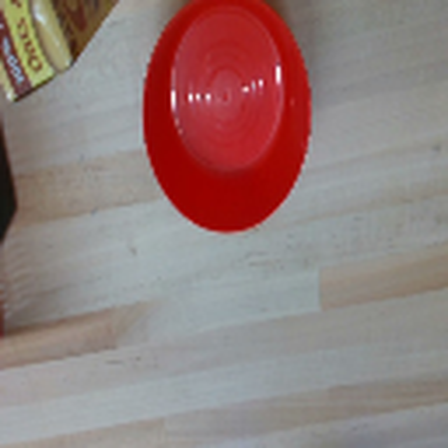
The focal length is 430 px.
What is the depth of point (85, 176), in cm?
37.5
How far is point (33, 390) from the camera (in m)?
0.446
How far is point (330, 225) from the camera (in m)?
0.382
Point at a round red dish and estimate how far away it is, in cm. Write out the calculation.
Pixel: (229, 106)
Edge pixels: (145, 115), (309, 115)
Apparent span = 309 - 145 = 164 px
Actual span ≈ 12.4 cm
Distance from the camera = focal length * actual span / apparent span = 430 * 12.4 / 164 = 32.5 cm
